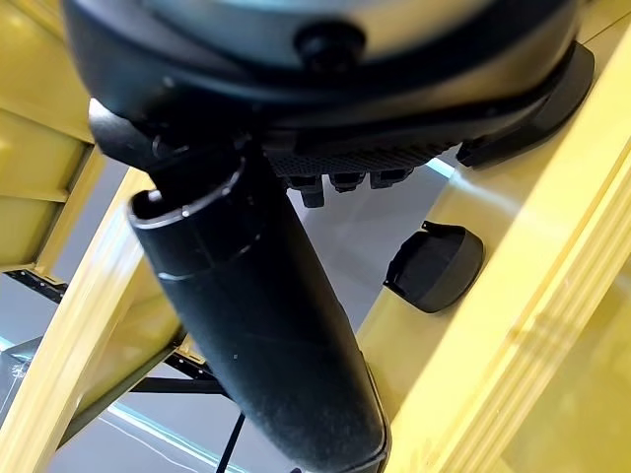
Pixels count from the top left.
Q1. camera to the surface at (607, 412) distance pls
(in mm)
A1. 443 mm

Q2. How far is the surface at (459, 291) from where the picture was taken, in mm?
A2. 383 mm

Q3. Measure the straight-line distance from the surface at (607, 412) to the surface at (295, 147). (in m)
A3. 0.649 m

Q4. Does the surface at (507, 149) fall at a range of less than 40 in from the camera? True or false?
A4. True

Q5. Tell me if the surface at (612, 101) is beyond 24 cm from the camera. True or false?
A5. True

